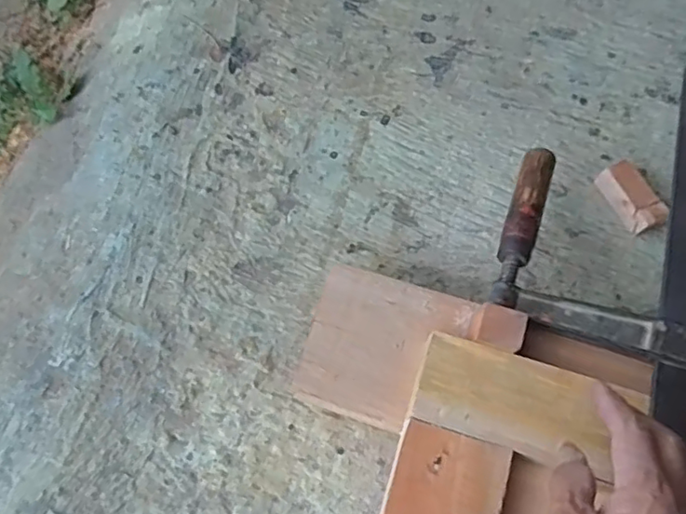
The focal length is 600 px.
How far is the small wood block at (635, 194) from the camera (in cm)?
59.4
